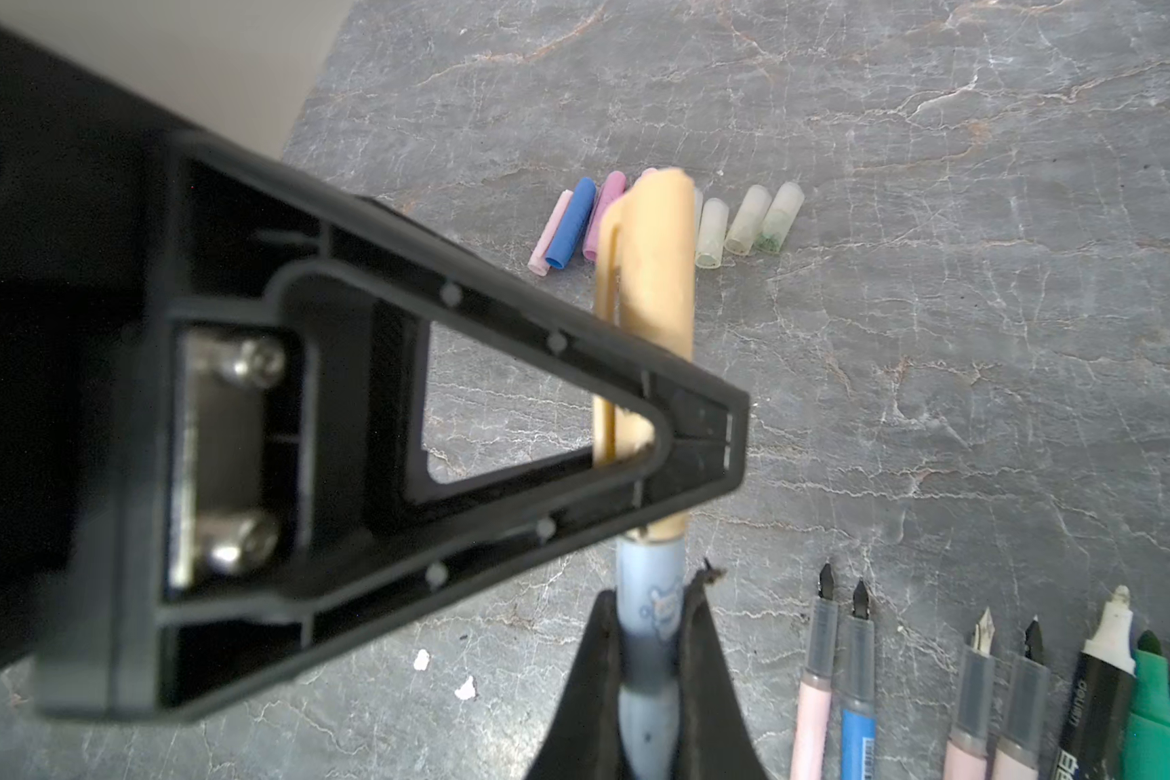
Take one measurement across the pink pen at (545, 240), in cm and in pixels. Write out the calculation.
Real size ≈ 5.6 cm
Opposite edges: (535, 273), (562, 192)
Size in the image = √((562 - 535)² + (273 - 192)²) = 85 px
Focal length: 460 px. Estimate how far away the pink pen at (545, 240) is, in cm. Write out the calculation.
Depth = focal length · real size / size in the image = 460 · 5.6 / 85 = 30.3 cm
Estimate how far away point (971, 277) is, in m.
0.23
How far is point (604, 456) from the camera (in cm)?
8.4
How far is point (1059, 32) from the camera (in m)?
0.26
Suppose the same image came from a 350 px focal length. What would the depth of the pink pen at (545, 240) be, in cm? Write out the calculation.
Depth = focal length · real size / size in the image = 350 · 5.6 / 85 = 23.1 cm
